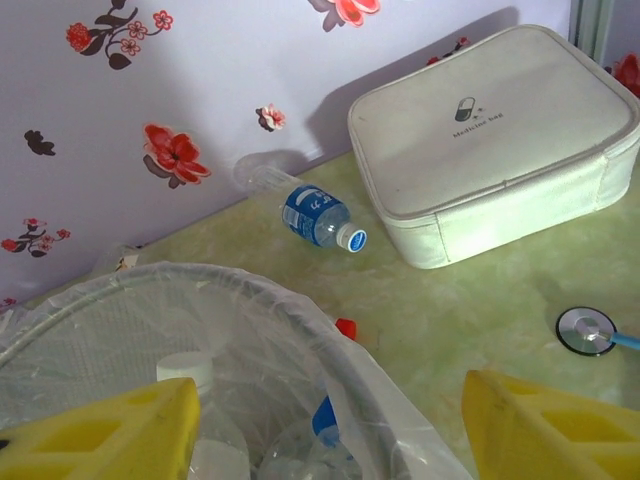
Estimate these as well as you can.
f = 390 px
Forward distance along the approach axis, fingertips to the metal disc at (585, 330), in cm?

20.9 cm or so.

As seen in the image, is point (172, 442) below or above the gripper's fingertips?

Point (172, 442) appears below the gripper's fingertips in the image.

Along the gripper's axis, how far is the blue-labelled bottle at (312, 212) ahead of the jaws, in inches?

Roughly 14.8 in ahead of the tips.

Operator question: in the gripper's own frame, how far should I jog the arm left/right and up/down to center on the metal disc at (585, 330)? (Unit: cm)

To center the metal disc at (585, 330) on the tool axis, the gripper moves 23.2 cm to the right and 14.4 cm down.

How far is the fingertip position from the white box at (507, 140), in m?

The fingertips are 0.362 m from the white box at (507, 140).

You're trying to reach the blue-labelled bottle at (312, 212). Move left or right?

Left!

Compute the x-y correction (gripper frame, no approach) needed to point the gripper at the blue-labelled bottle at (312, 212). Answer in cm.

Aligning the claw with the blue-labelled bottle at (312, 212) in gripper coordinates takes 1.5 cm to the left and 9.5 cm down.

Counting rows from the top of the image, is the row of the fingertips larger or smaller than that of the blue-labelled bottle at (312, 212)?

The row number is larger for the fingertips.

